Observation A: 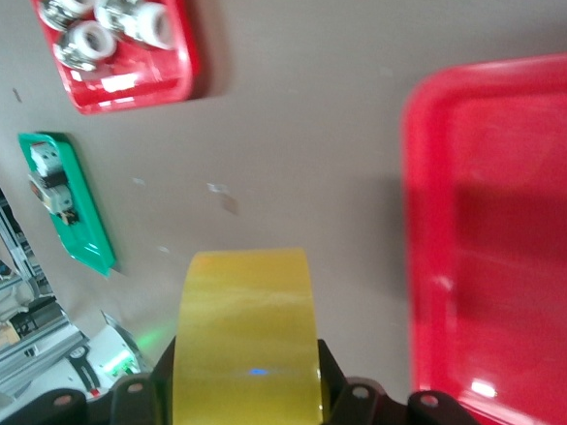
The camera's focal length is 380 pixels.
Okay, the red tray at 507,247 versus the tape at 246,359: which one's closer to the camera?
tape
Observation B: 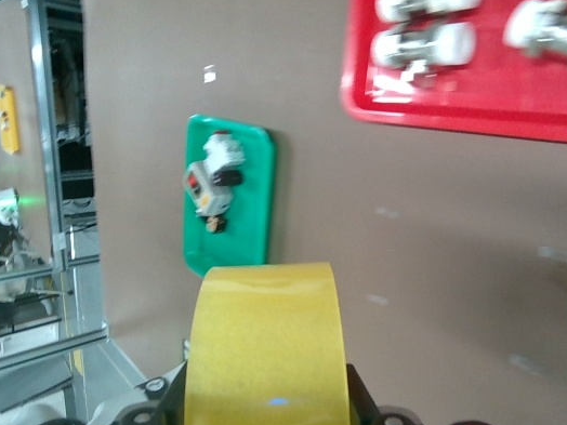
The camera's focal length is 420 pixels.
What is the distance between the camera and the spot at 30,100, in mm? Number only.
1918
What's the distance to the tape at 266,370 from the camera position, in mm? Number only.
125
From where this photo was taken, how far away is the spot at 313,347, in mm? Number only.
127
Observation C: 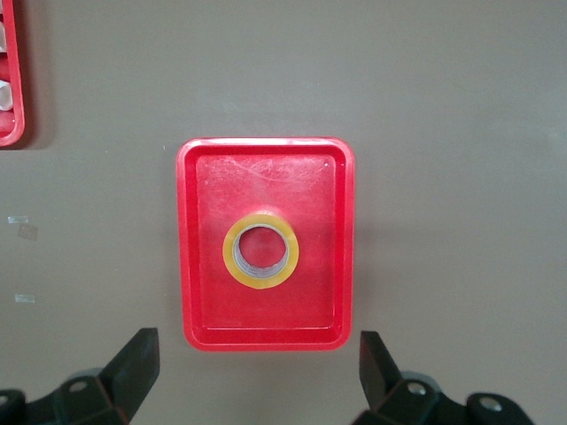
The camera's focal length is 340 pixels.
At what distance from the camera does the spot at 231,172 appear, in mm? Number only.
539
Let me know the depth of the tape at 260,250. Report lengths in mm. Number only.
555
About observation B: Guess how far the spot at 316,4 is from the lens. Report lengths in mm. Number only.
612
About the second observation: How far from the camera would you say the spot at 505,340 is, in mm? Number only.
459
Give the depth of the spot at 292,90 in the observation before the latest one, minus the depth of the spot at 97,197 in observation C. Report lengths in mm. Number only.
128
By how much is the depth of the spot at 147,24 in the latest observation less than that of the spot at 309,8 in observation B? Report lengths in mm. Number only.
110
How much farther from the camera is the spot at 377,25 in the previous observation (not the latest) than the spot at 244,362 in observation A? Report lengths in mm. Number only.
398
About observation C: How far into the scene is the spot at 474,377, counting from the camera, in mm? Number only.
585
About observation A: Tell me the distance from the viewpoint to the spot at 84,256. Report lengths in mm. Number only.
938
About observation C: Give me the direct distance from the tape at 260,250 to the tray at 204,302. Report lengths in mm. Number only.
129
